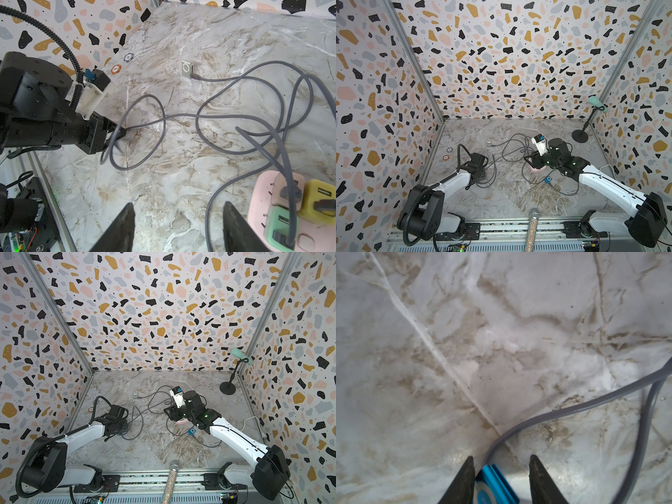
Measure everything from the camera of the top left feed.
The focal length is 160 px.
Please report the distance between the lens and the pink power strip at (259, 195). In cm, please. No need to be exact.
22 cm

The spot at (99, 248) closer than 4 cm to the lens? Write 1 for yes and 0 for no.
0

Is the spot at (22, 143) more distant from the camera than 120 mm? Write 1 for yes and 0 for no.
1

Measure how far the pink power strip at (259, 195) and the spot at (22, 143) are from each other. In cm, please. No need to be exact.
34 cm

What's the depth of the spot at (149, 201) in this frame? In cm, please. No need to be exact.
32 cm

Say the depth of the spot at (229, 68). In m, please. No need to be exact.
0.38 m

